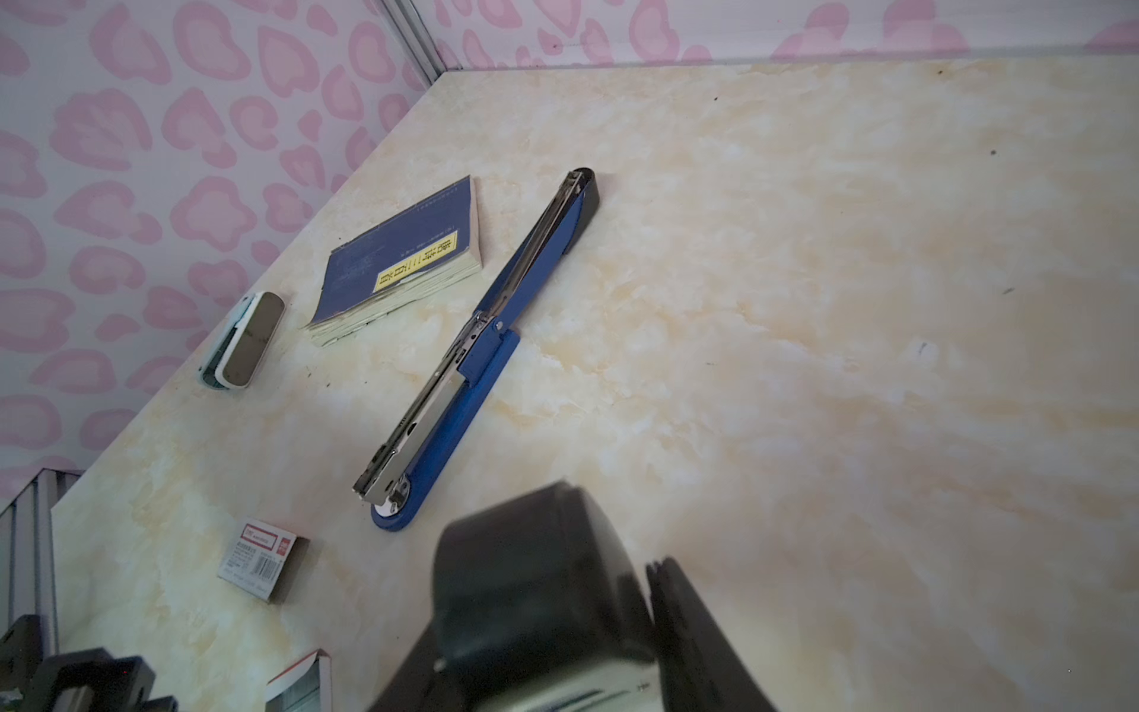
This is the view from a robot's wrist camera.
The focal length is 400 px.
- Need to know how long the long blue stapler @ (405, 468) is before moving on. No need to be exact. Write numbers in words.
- two hundred eighty-one millimetres
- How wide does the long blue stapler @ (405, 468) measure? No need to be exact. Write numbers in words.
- thirty-nine millimetres
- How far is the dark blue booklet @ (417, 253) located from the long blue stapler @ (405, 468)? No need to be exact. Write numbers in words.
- two hundred two millimetres
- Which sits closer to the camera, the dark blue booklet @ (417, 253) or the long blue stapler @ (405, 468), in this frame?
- the long blue stapler
